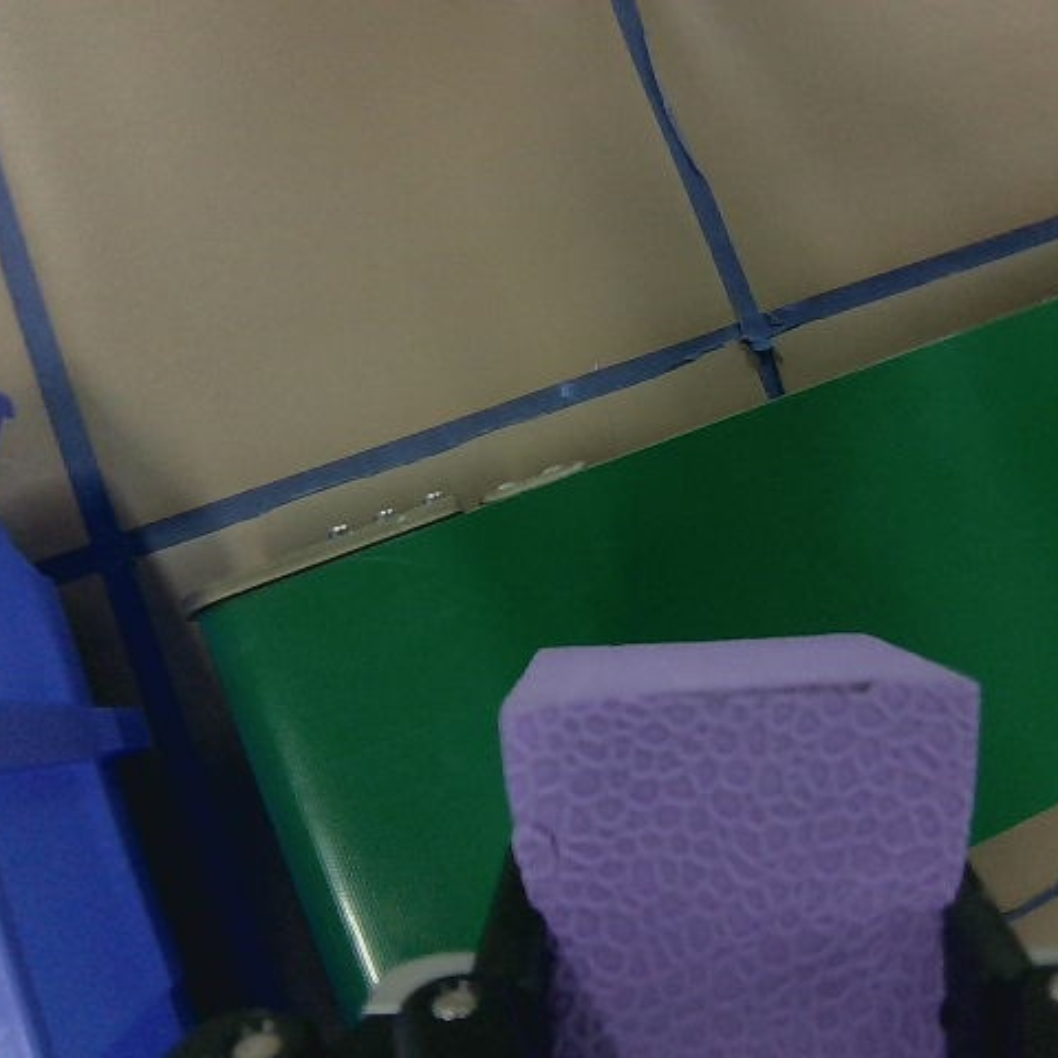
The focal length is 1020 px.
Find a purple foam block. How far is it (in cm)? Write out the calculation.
Position in the image: (739, 843)
Edges: (514, 846), (966, 846)
Apparent size = 966 - 514 = 452 px
Actual size ≈ 5.9 cm
Depth = focal length * actual size / apparent size = 1020 * 5.9 / 452 = 13.3 cm
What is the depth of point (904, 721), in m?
0.13
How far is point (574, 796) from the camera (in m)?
0.13
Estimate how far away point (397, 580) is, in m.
0.29
